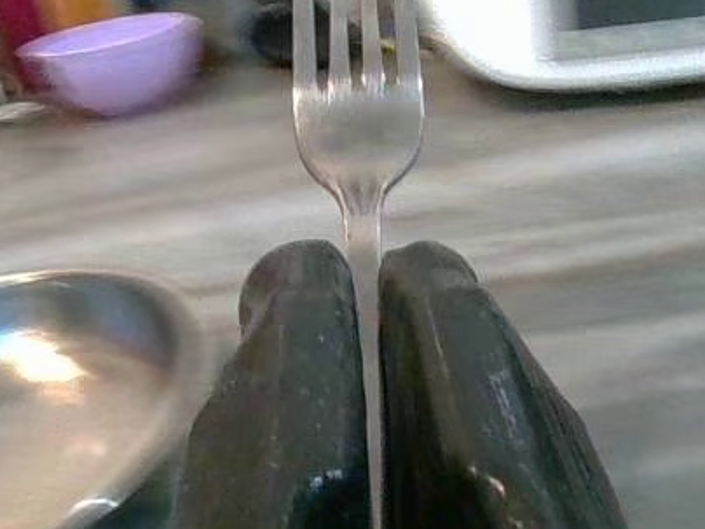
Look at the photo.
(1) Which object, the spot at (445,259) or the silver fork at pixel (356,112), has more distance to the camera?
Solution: the silver fork at pixel (356,112)
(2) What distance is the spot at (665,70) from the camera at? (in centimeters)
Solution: 41.4 cm
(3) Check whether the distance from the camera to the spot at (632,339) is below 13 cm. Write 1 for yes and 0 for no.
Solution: 0
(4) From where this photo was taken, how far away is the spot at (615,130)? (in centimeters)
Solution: 39.8 cm
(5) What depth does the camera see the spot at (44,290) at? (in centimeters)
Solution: 25.0 cm
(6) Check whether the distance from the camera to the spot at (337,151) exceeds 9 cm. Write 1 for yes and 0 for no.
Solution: 1
